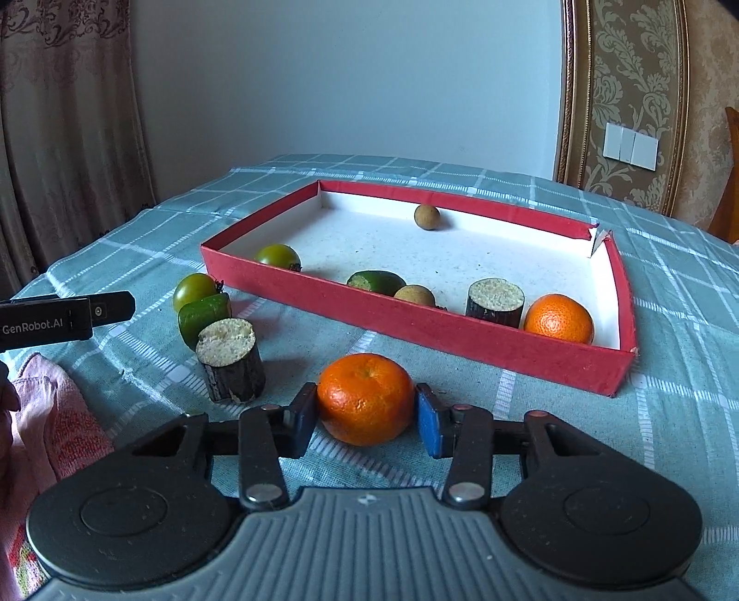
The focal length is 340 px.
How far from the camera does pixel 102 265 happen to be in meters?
0.322

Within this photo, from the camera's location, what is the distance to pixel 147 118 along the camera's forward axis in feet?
2.714

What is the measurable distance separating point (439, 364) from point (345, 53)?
33.08 inches

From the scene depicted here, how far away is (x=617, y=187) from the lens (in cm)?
66.5

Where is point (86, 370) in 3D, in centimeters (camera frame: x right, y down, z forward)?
(-20.1, 4.4, 18.6)

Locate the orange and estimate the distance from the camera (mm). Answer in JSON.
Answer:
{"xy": [366, 398], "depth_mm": 122}

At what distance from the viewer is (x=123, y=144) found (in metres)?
0.818

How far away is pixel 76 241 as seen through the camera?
715mm

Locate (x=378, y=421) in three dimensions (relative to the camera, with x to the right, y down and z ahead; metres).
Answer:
(0.005, 0.041, 0.121)

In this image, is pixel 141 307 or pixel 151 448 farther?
pixel 141 307

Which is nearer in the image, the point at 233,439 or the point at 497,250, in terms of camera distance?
the point at 233,439

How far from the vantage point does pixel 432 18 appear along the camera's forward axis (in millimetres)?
597

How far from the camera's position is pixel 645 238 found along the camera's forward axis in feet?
1.140

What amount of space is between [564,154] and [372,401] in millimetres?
804

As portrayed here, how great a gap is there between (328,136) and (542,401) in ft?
2.808

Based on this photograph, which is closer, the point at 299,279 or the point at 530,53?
the point at 299,279

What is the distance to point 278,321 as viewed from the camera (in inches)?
9.07

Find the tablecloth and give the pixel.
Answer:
(670, 407)

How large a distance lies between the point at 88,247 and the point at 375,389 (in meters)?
0.502
